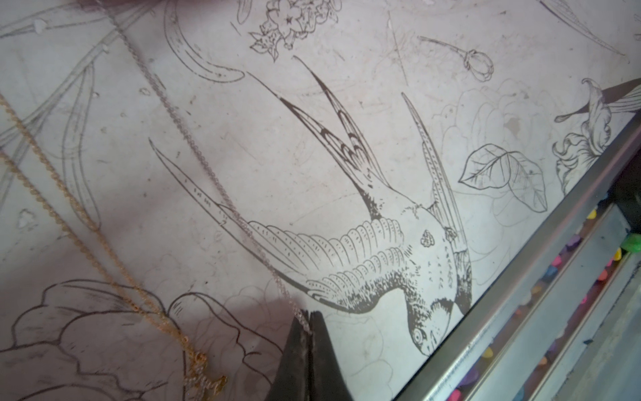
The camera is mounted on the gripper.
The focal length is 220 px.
Question: From the camera, how far is pixel 568,330?
A) 22.6 cm B) 13.3 cm C) 38.4 cm
Answer: B

Question: Between pixel 46,144 and pixel 317,31, what's the distance?
A) 18.4 cm B) 13.1 cm
Answer: B

Question: Camera-to-pixel 174,351 range?
A) 17.6 cm B) 9.2 cm
Answer: B

Question: Tell me the distance between the camera and pixel 301,36.
A) 7.8 cm B) 5.1 cm C) 11.9 cm D) 3.3 cm
Answer: C

Question: What is the depth value of pixel 317,31?
A) 31.0 cm B) 19.4 cm C) 12.1 cm
Answer: C

